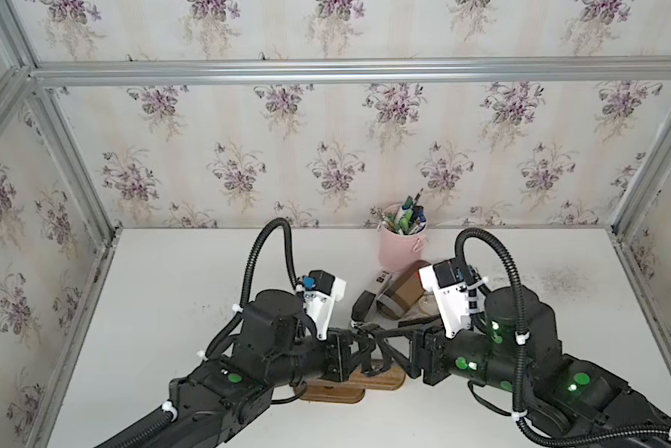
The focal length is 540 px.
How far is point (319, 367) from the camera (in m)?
0.700
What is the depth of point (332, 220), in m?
1.233
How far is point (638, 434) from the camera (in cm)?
50.0
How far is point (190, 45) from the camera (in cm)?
94.5
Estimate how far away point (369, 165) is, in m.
1.149
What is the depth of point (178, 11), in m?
0.896
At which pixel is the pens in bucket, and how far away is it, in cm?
(410, 218), 106.9 cm
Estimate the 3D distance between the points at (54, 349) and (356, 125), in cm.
73.3
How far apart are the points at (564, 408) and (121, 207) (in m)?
1.017
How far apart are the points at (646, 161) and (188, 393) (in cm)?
103.2
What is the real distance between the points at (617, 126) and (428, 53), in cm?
41.8
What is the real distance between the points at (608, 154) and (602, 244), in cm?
19.9
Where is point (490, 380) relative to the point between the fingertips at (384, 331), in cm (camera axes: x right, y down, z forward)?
11.3, 4.5, -11.2
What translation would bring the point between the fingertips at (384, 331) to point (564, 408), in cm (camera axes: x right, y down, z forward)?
16.4, 5.8, -19.4
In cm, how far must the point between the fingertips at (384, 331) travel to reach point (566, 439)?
26.1
